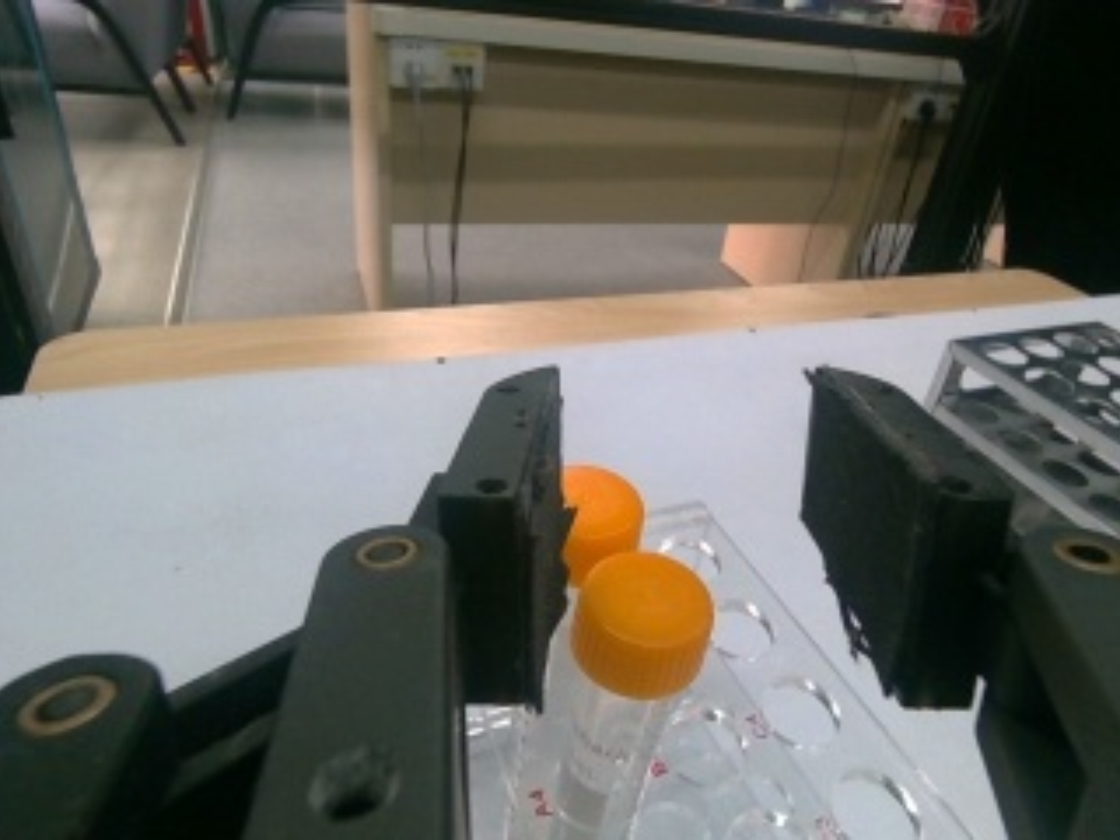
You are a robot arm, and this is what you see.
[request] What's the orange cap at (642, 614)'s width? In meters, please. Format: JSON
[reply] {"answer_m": 0.020}
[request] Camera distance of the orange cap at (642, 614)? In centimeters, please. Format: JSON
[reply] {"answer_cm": 11.2}
